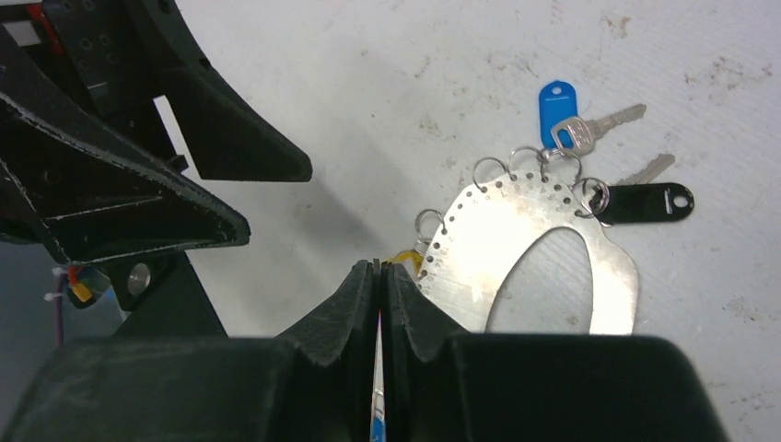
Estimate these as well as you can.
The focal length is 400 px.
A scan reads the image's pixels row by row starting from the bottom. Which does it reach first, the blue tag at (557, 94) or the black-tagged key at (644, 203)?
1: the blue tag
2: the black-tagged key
2: the black-tagged key
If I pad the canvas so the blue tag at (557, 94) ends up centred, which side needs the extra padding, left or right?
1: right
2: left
1: right
